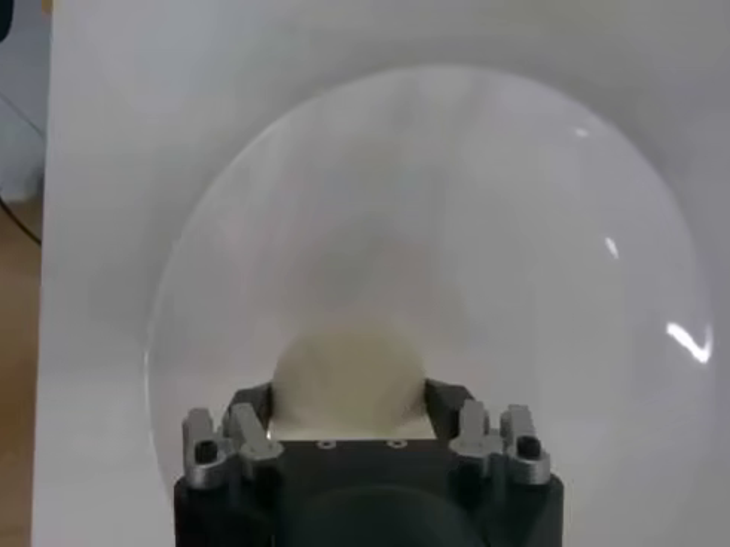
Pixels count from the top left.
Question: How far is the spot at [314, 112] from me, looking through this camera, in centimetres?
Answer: Looks like 23.4 centimetres.

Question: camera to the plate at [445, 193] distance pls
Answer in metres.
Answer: Its depth is about 0.269 metres.

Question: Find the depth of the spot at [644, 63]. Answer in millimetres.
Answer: Somewhere near 305 millimetres.

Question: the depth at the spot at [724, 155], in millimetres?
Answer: About 319 millimetres.

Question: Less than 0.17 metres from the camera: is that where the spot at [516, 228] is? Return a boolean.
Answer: false

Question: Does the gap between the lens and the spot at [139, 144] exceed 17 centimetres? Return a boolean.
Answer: true

